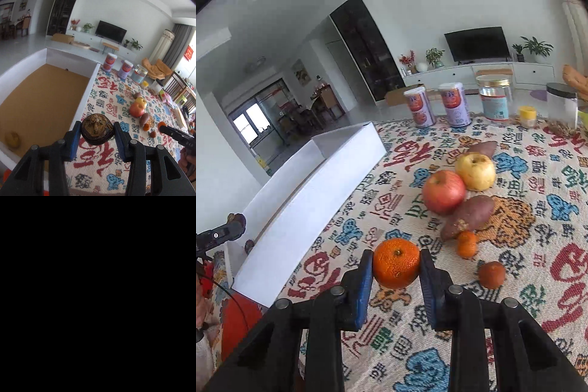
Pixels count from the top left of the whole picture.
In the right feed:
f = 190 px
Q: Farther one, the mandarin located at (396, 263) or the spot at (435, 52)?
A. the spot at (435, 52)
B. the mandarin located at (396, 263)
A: A. the spot at (435, 52)
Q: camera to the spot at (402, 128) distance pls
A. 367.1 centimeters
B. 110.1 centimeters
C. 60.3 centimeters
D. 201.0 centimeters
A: C. 60.3 centimeters
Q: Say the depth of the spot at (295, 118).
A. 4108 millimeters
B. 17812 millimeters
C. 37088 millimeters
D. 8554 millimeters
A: A. 4108 millimeters
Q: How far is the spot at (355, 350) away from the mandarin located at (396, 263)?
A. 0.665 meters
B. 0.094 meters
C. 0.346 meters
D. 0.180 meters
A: D. 0.180 meters
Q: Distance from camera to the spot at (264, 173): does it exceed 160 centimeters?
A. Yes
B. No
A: A. Yes
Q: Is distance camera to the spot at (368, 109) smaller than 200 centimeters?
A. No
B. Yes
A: A. No
